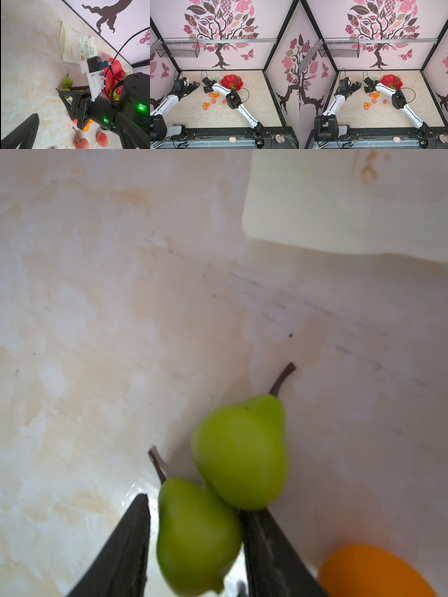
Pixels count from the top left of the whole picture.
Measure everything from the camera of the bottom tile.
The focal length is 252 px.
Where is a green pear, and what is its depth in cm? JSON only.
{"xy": [196, 536], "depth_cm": 7.8}
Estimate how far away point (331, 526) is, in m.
0.090
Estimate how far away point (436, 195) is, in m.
0.071
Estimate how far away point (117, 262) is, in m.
0.111
